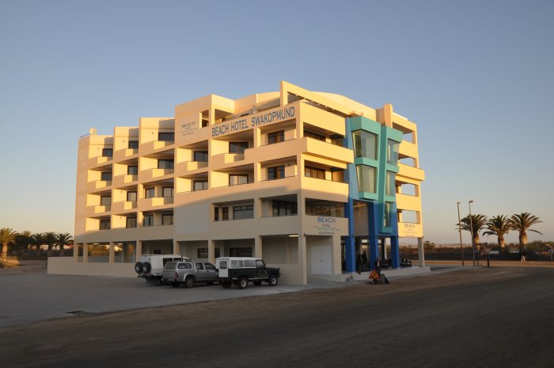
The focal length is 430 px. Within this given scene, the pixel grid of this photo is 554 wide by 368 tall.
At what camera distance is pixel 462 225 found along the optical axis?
238 feet

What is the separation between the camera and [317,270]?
126ft

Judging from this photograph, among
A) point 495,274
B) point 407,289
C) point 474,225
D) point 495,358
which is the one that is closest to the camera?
point 495,358

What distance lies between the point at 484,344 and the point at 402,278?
28.9 m

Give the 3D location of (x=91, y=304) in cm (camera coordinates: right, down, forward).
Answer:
(-957, 622, 2230)

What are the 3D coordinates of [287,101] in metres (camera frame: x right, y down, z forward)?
(0.98, -7.57, 39.56)

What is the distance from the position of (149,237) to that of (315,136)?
22353 millimetres

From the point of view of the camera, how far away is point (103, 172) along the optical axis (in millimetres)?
60625

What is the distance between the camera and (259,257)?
36594 millimetres

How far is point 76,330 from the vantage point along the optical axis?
1479cm

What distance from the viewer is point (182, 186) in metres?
46.0

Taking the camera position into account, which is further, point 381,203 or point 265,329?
point 381,203

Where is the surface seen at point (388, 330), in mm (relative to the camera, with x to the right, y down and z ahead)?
(3348, 4365, 12930)

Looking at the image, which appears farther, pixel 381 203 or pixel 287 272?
pixel 381 203

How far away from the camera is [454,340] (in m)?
11.5

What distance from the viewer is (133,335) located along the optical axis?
13.5 metres

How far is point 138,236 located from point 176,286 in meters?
19.9

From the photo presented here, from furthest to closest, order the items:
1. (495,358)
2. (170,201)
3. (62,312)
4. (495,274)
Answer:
1. (170,201)
2. (495,274)
3. (62,312)
4. (495,358)

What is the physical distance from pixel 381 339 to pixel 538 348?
12.2 feet

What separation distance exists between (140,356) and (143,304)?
12.6 metres

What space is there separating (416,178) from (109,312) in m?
41.1

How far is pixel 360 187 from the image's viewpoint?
4109 centimetres

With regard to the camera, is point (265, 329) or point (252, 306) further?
point (252, 306)
